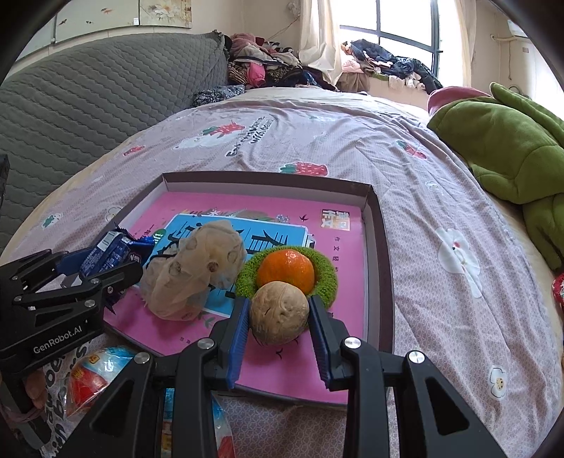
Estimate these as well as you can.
Question: Point (x=184, y=342) — depth (centimeters)?
Answer: 13.9

Question: How far does the camera sit from the walnut at (x=279, y=312) (centimeters)?
Answer: 10.0

Question: How much further from the lens than the green scrunchie at (x=328, y=278) is point (x=369, y=238) (centimeters)?
Answer: 5.4

Question: Is the orange at (x=286, y=270) more remote from the camera than the pink book at (x=348, y=270)?
Answer: No

Question: How much is the distance from the orange at (x=286, y=270) to the pink book at (x=348, y=270) (centimeters)?
Answer: 6.8

Question: depth from camera for point (x=163, y=80)
Report lengths in centimeters.
Answer: 73.7

Question: Note to self: check how much farther point (x=191, y=83) is from the camera than point (x=357, y=407). Report lengths in centimeters.
Answer: 88.3

Question: I need to know which of point (x=273, y=374) and point (x=233, y=137) is farther from the camera.
Answer: point (x=233, y=137)

